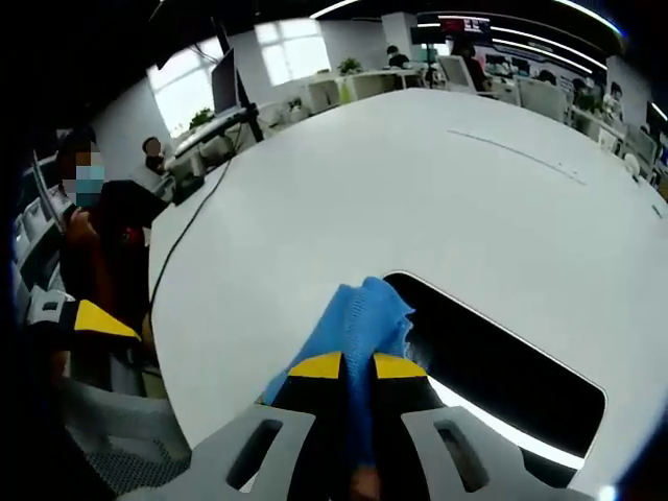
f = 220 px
Which lies at the greater depth: point (488,199) or point (183,270)?
a) point (488,199) b) point (183,270)
b)
Which lies at the greater depth: the blue cleaning cloth located at (360,313) or the white table located at (418,177)?
a) the blue cleaning cloth b) the white table
b)
Which lies at the greater depth: point (356,352) or point (245,253)?
a) point (356,352) b) point (245,253)
b)
Which lies at the greater depth: point (429,105) or point (443,150)?
a) point (443,150) b) point (429,105)
b)
Point (272,181) is how far from the camera?
a) 50.2 cm b) 76.3 cm c) 33.0 cm d) 21.7 cm
c)
